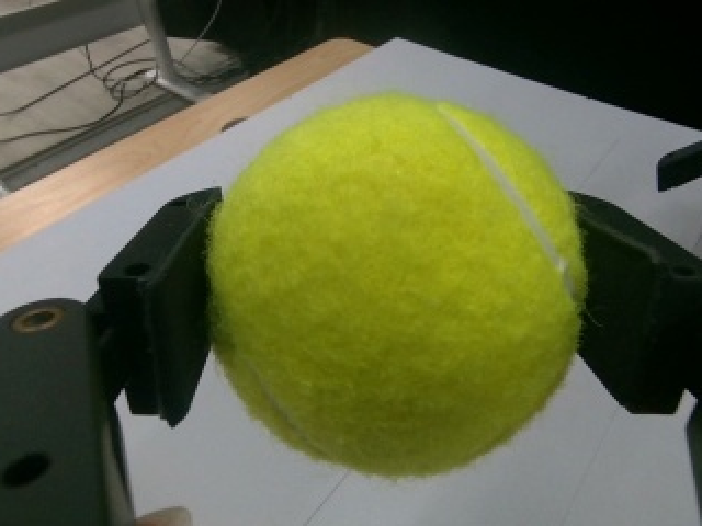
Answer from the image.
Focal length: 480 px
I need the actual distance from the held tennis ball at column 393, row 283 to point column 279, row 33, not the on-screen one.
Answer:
Looks like 190.1 centimeters.
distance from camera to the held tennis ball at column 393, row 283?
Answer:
I'd estimate 7.0 centimeters.
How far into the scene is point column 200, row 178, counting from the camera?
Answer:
The camera is 40.6 centimeters from point column 200, row 178.
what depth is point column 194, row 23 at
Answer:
181.3 centimeters from the camera.
